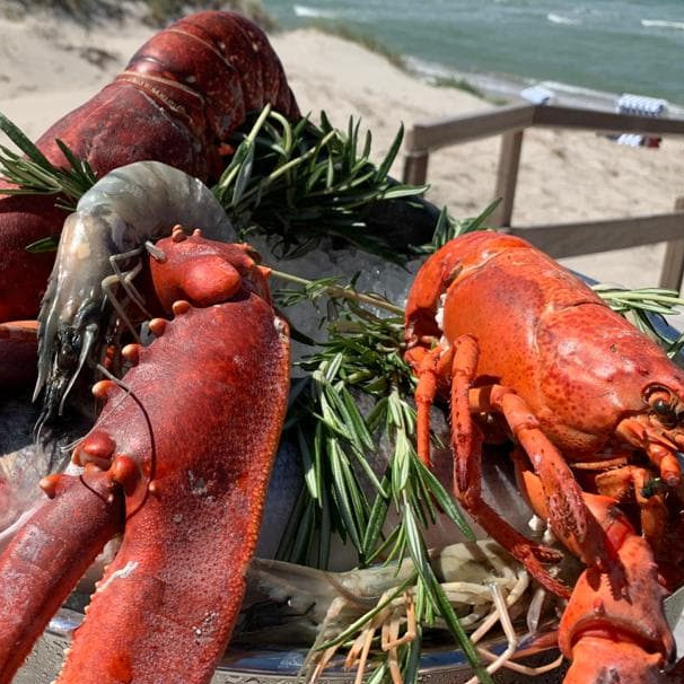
Q1. Where along the depth axis is the lobster leg at pixel [473, 448], counting from the camera? A rough figure will do.
A1. around 0.70 meters

